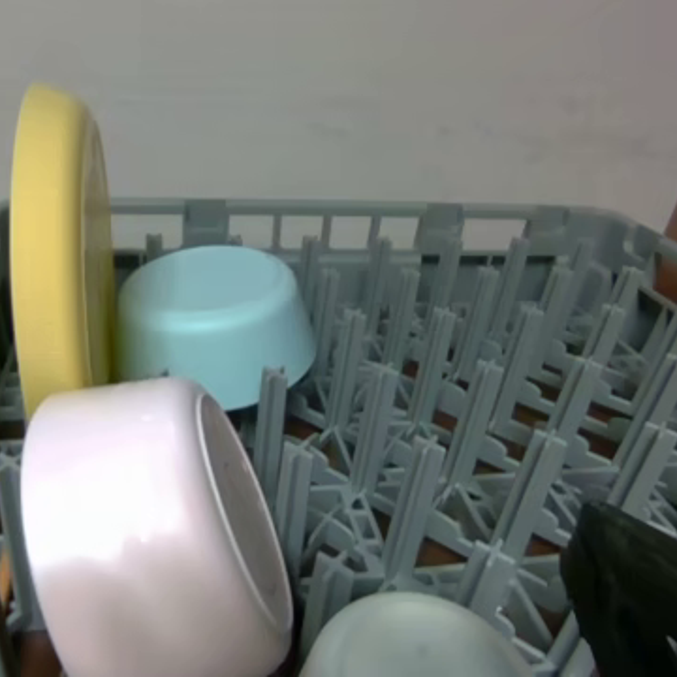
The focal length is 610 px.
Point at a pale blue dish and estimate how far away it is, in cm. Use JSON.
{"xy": [213, 313], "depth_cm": 30.1}
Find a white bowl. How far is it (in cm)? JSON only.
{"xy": [155, 555], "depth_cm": 15.5}
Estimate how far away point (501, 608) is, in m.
0.277
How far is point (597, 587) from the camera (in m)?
0.086
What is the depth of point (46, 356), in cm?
21.3
